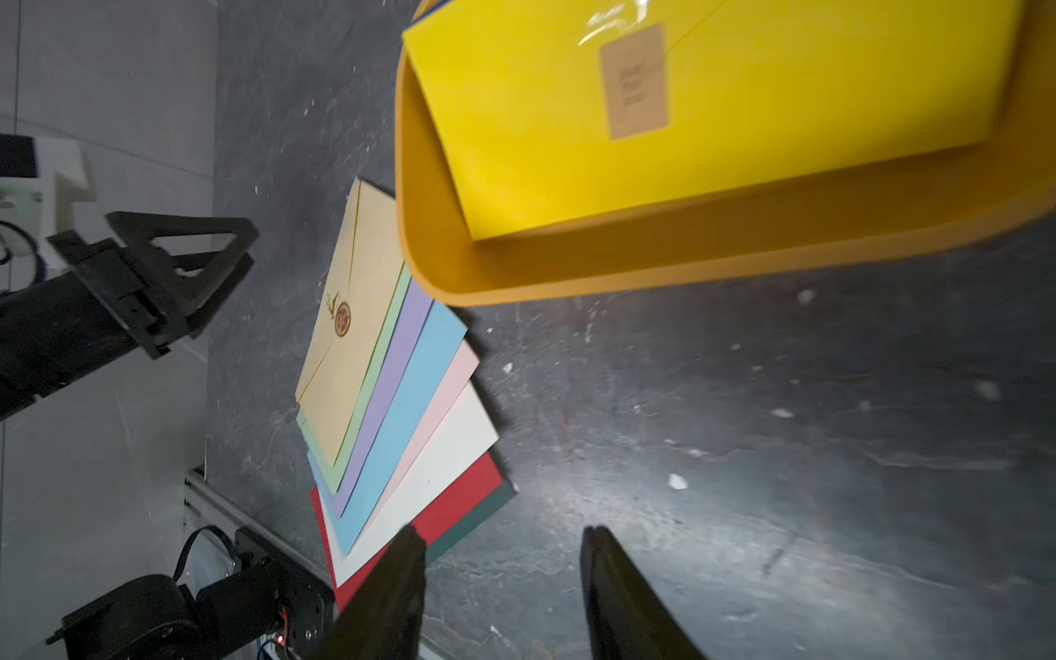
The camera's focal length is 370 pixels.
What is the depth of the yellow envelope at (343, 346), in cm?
33.1
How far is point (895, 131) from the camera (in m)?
0.126
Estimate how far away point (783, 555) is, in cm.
15.9
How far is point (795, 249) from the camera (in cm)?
9.7
